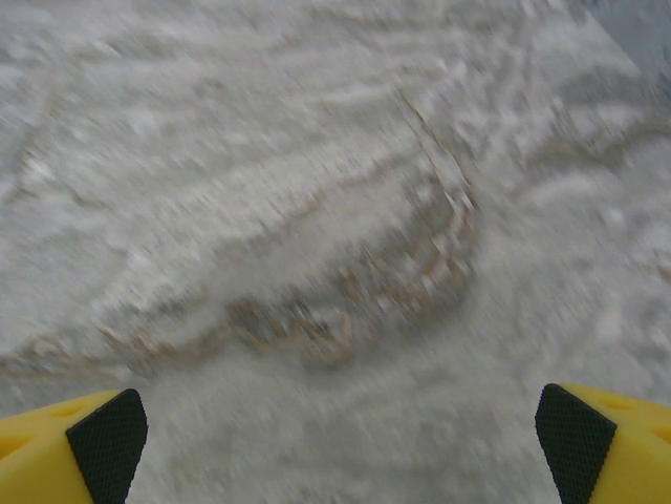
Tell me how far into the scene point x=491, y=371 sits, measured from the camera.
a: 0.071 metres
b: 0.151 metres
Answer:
b
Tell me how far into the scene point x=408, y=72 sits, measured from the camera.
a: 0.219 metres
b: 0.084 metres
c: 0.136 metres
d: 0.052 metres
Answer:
a
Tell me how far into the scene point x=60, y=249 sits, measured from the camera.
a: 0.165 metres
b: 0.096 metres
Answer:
a
